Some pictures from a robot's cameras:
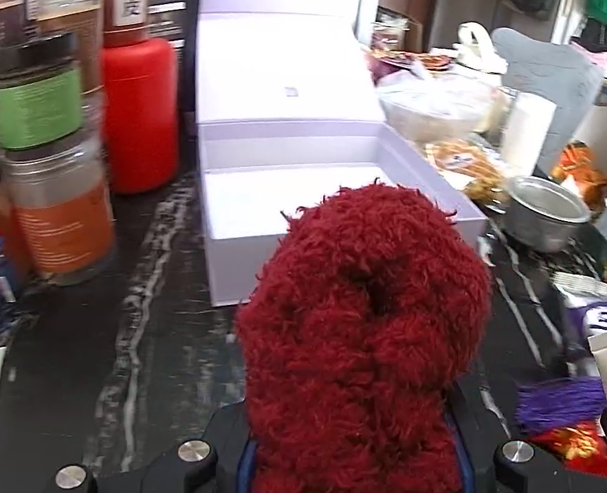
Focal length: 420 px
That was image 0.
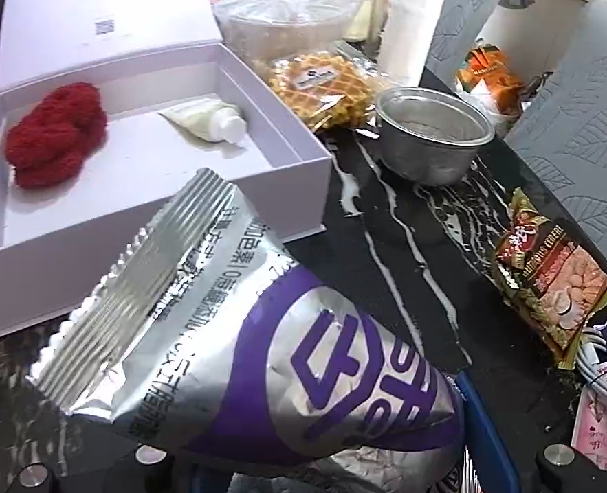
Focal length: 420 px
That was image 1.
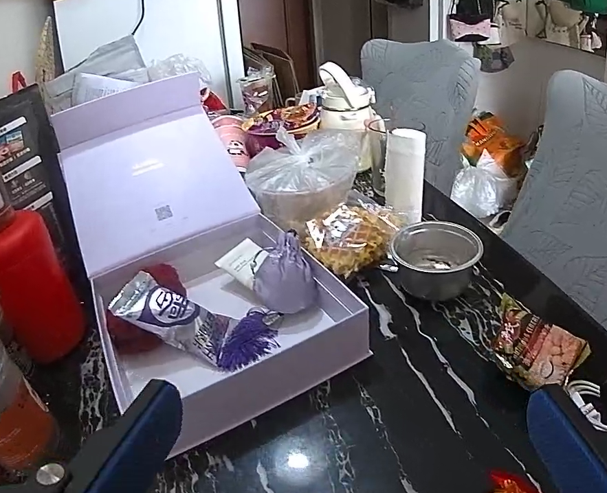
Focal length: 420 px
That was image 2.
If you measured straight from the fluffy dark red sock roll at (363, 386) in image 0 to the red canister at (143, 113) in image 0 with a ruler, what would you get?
About 14.9 in

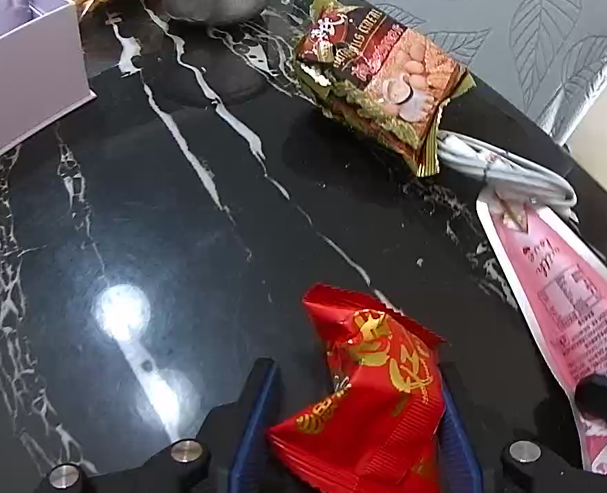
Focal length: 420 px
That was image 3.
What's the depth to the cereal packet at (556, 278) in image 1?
About 8.6 in

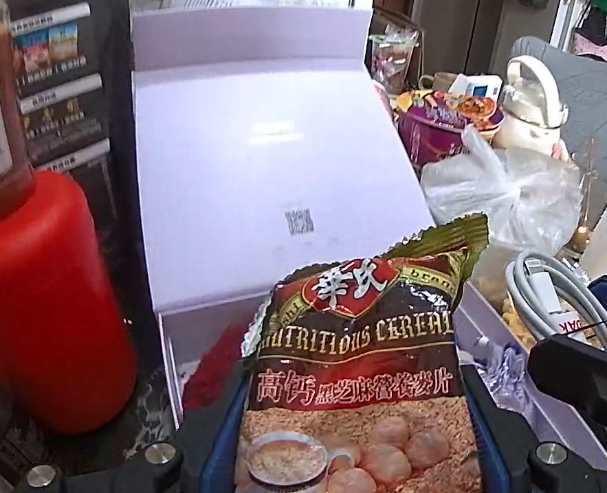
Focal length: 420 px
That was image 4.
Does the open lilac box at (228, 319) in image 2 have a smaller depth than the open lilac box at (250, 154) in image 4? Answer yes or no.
No

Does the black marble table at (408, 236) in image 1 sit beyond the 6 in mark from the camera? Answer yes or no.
Yes

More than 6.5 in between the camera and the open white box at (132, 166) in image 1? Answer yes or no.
Yes

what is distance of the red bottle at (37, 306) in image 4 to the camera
About 7.0 in

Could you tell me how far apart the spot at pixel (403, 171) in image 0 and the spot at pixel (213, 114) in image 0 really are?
About 8.6 in

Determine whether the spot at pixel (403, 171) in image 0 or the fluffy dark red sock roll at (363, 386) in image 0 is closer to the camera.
The fluffy dark red sock roll at (363, 386) in image 0

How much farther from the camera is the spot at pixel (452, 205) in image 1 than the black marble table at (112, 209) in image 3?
6.3 in

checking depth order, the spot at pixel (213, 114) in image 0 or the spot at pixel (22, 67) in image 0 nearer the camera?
The spot at pixel (22, 67) in image 0

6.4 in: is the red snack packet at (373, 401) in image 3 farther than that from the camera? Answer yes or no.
No

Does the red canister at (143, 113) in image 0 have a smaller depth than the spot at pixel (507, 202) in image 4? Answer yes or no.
No

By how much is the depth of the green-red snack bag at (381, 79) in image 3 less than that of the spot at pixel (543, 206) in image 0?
10.0 in

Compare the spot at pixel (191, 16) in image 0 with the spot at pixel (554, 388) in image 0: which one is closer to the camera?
The spot at pixel (554, 388) in image 0

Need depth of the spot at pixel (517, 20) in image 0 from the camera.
About 82.4 in

